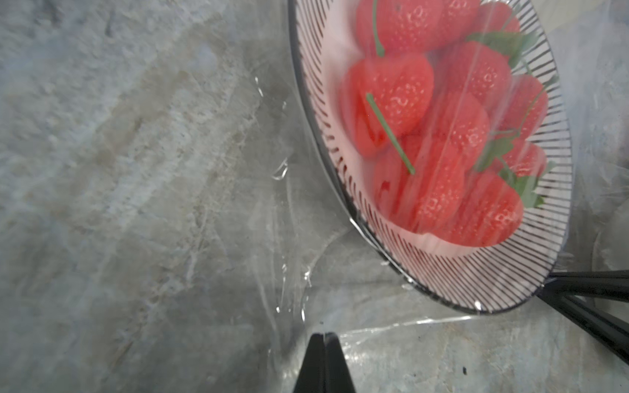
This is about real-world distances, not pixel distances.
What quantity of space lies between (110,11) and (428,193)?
0.131 metres

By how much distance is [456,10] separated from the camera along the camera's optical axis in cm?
12.2

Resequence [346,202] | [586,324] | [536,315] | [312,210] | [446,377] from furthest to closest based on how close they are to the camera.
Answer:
[536,315] > [586,324] > [446,377] > [312,210] > [346,202]

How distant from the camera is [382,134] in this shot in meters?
0.100

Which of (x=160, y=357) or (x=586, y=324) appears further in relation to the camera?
(x=586, y=324)

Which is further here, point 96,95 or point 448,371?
point 448,371

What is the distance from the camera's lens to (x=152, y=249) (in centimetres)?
8.6

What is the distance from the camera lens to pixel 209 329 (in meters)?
0.090

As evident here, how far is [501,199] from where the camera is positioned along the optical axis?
11.4cm

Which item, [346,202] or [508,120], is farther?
[508,120]

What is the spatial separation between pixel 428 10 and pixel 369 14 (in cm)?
2.6

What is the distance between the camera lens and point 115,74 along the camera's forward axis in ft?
0.292

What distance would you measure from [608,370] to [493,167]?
288mm

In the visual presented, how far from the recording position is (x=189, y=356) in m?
0.086

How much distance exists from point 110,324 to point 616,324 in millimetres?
276

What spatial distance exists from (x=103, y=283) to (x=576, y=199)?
0.379 meters

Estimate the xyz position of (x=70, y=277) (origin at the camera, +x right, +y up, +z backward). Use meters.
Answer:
(-0.073, -0.023, -0.076)

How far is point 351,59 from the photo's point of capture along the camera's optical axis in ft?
0.354

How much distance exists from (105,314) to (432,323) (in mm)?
147

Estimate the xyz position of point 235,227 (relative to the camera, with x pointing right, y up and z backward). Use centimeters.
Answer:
(-3.1, -1.1, -9.9)

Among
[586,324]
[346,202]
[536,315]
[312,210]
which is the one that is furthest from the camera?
[536,315]

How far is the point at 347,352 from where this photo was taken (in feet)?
0.367

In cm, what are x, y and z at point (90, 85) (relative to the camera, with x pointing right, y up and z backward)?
(-7.4, 3.4, -8.6)
